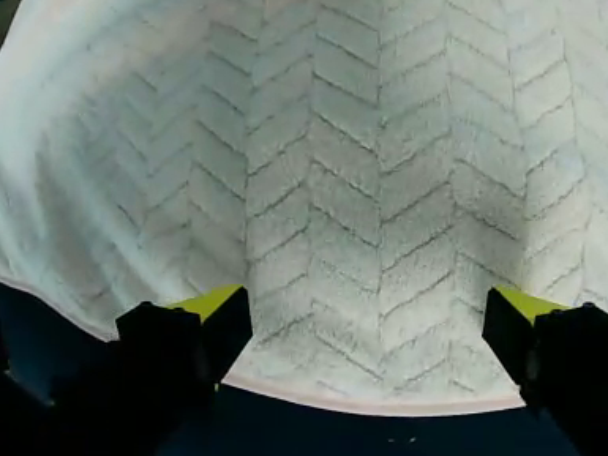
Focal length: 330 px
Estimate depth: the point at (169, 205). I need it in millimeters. 138mm
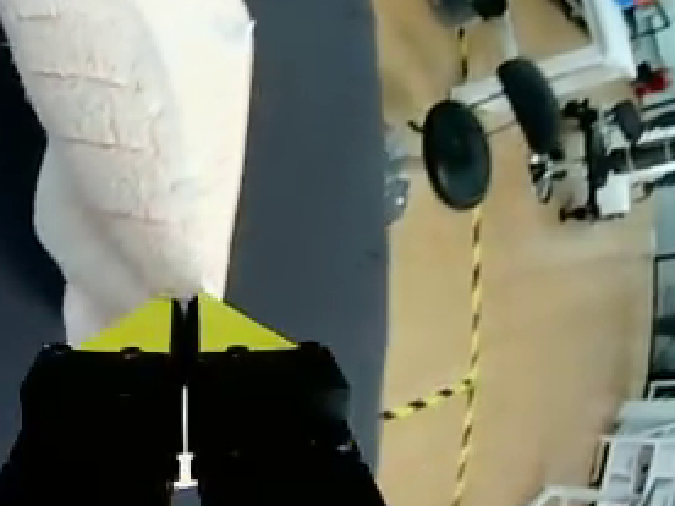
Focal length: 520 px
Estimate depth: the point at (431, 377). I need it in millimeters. 1819mm
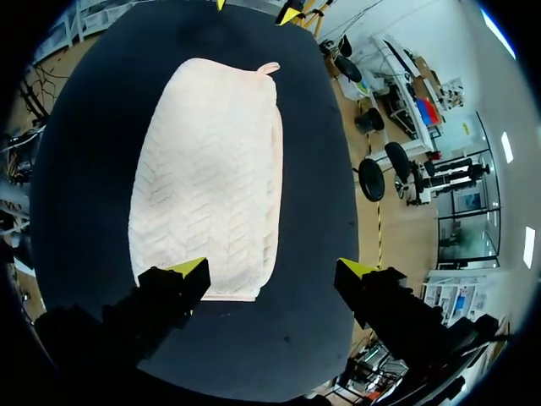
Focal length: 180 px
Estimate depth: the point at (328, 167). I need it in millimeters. 337mm
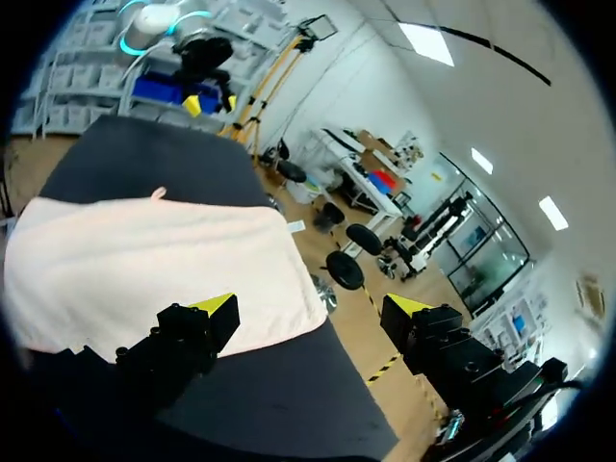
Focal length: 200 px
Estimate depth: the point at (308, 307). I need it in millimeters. 396mm
